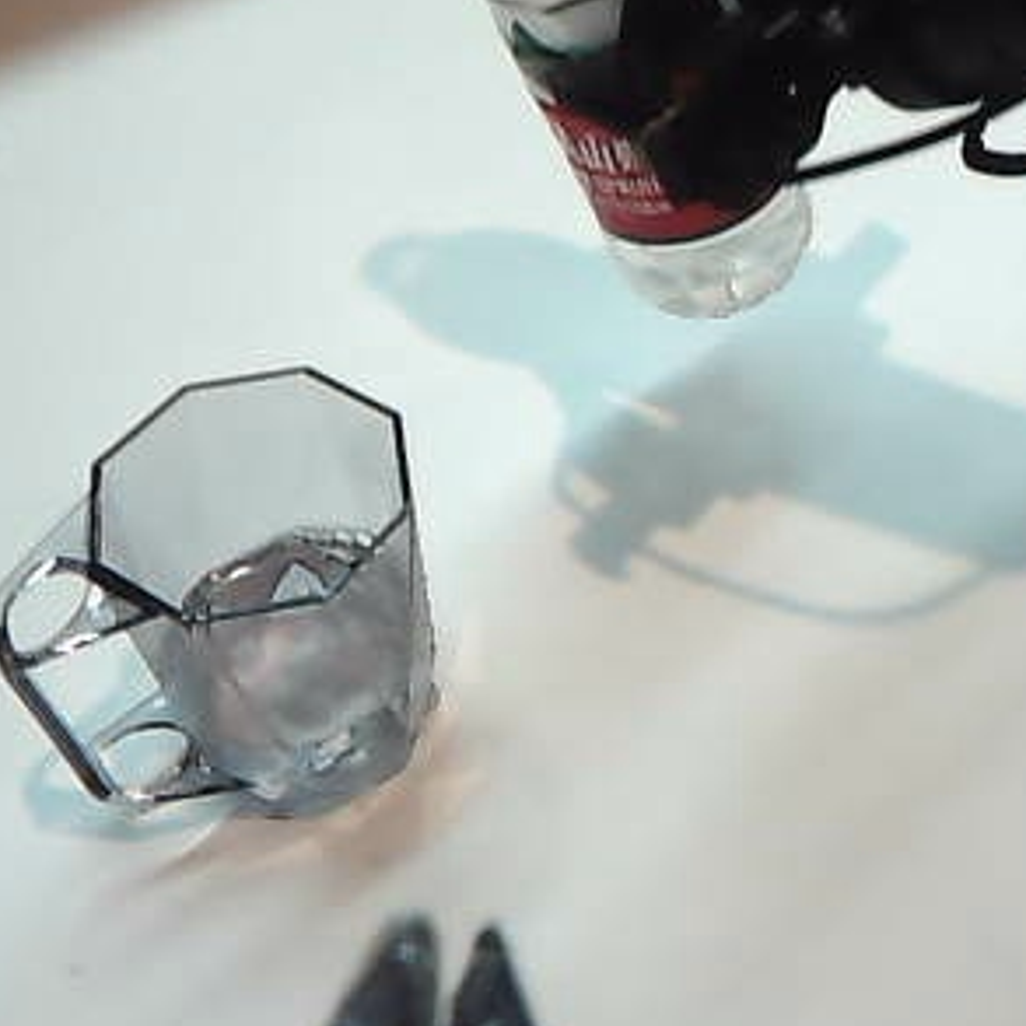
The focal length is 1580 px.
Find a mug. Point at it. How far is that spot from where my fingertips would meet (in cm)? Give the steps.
Where the fingertips would meet: at (448, 988), depth ~ 9.5 cm
Mug: at (236, 548), depth ~ 45.2 cm
Forward = object depth - fingertip depth = 45.2 - 9.5 = 35.7 cm
Right of the fingertips ~ -9.5 cm
Down from the fingertips ~ 1.8 cm
Straight-line distance = sqrt(forward**2 + right**2 + down**2) = sqrt(35.7**2 + (-9.5)**2 + 1.8**2) = 37.0 cm
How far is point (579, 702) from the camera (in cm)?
46.1
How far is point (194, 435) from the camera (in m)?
0.415
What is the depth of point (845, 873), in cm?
42.2
